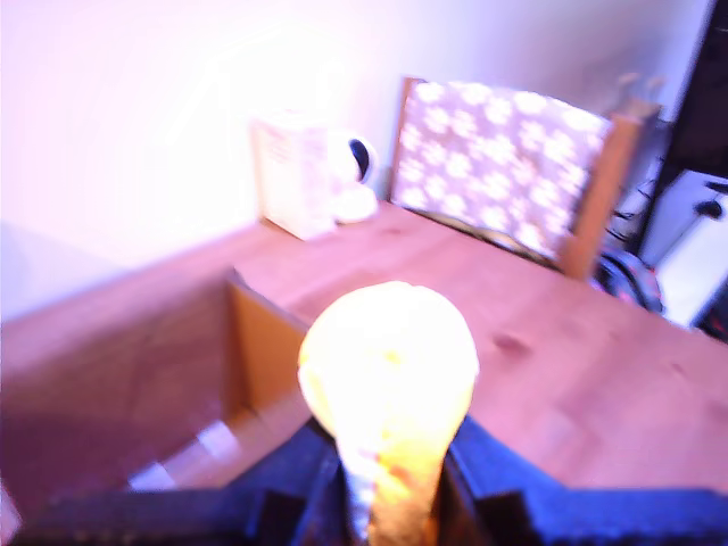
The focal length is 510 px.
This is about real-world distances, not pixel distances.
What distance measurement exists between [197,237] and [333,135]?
216mm

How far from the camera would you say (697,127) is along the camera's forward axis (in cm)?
106.9

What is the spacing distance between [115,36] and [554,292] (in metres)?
0.526

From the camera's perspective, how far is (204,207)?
2.115 feet

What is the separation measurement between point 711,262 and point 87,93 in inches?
50.76

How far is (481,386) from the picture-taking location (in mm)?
463

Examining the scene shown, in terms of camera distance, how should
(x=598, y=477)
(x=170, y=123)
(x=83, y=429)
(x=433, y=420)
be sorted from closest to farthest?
(x=433, y=420) < (x=83, y=429) < (x=598, y=477) < (x=170, y=123)

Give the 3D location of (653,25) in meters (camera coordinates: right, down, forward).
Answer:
(0.729, -0.642, 1.311)

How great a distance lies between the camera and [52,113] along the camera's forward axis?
489 mm

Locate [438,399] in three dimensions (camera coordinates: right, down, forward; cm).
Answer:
(1.1, 2.0, 8.3)

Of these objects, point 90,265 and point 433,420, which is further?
point 90,265

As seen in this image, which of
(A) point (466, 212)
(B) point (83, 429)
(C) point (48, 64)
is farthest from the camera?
(A) point (466, 212)

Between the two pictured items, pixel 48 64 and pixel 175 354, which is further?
pixel 48 64

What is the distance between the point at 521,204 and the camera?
2.172ft

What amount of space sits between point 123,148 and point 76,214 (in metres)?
0.085

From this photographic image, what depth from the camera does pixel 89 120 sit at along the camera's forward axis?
1.682 feet

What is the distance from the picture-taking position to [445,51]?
82.4 centimetres

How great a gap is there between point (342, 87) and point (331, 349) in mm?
684

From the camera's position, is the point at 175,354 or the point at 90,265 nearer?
the point at 175,354

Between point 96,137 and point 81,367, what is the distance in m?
0.347

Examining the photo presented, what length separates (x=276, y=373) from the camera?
306 millimetres

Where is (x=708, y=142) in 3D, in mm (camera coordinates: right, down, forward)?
(706, -279, 1068)

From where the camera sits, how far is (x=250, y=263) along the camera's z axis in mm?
629
